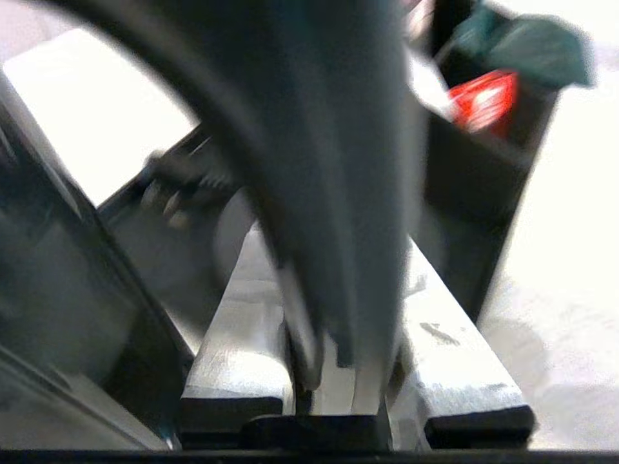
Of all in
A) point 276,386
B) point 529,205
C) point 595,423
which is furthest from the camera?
point 529,205

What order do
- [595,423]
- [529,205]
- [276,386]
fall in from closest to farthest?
1. [276,386]
2. [595,423]
3. [529,205]

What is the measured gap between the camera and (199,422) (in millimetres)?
67

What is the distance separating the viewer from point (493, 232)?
29.4 cm

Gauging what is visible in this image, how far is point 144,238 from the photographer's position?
269mm

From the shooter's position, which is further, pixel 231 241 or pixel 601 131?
pixel 601 131

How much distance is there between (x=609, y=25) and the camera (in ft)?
1.631

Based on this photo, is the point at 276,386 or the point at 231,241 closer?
the point at 276,386

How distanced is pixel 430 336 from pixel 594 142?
36.6 cm

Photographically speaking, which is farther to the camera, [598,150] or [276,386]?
[598,150]

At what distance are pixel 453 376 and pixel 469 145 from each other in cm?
22.0

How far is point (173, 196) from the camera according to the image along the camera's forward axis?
0.940 feet

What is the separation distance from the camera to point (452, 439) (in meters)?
0.064

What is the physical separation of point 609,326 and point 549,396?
64mm

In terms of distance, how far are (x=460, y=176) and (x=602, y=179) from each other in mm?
138

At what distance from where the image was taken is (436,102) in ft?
0.883

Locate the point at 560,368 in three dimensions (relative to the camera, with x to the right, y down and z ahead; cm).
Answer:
(13.8, 7.5, 23.5)

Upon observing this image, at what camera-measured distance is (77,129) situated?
1.156 feet

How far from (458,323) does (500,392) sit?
0.050 ft

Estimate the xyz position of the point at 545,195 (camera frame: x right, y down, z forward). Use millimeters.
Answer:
(174, -27, 318)

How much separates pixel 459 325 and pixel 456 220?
23.3cm

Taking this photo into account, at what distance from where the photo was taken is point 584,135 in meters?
0.365

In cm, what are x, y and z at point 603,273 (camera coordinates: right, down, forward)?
(18.7, 2.7, 27.6)
